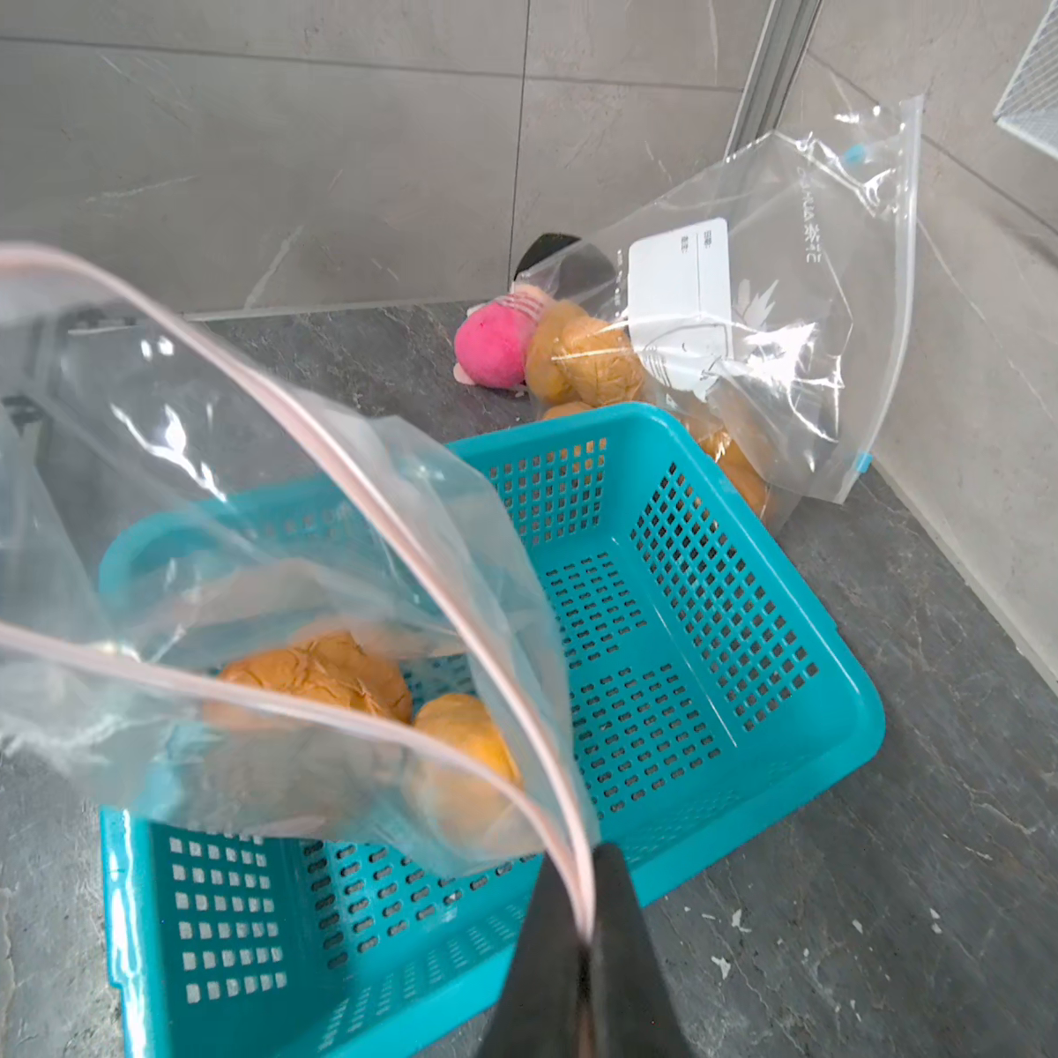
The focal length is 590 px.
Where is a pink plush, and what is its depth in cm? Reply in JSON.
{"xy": [493, 339], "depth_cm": 52.3}
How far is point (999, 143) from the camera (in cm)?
47.4
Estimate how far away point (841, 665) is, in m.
0.333
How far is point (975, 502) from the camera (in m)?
0.541
